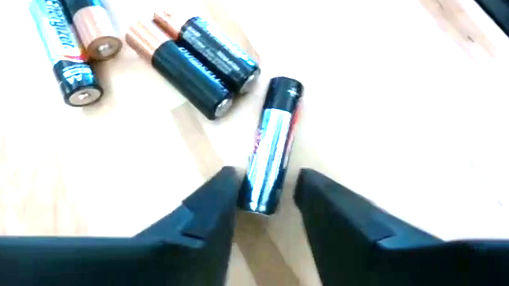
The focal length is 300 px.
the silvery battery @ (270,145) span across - 0.011 m.
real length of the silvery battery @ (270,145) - 0.044 m.
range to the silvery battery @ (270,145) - 0.093 m.
